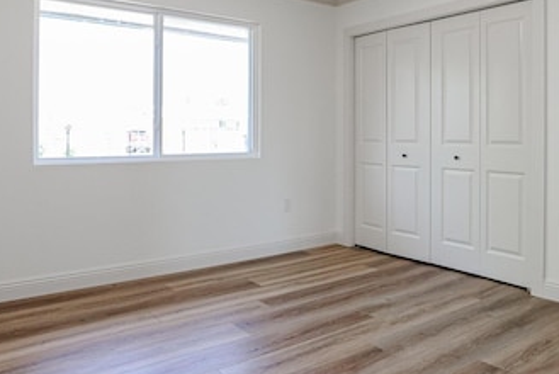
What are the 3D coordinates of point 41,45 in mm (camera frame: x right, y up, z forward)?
(-1707, 1028, 3433)

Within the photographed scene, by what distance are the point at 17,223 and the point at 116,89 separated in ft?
3.91

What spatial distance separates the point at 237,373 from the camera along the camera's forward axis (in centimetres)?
243

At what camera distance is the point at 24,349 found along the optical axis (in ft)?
8.84

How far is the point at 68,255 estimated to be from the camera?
3.62 metres

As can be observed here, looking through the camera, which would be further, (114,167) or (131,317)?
(114,167)

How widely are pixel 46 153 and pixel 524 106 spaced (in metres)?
3.50

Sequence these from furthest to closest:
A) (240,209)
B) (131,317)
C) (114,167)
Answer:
(240,209)
(114,167)
(131,317)

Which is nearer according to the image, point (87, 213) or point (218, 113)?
point (87, 213)

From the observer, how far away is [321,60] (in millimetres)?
4860

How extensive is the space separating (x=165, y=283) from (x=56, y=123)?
56.9 inches

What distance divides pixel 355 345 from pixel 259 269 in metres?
1.62

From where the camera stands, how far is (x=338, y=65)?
4.94m

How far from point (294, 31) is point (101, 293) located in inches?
113

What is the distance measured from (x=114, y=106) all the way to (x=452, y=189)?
285 centimetres

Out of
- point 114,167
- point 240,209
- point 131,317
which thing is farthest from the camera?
point 240,209

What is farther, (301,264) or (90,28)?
(301,264)

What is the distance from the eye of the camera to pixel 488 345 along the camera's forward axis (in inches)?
107

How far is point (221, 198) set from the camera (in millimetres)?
4335

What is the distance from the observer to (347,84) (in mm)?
4880

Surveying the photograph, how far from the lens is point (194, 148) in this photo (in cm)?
423

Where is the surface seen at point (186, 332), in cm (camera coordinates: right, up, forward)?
(-54, -83, 292)

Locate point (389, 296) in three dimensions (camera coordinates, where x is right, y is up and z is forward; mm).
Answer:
(785, -760, 3520)
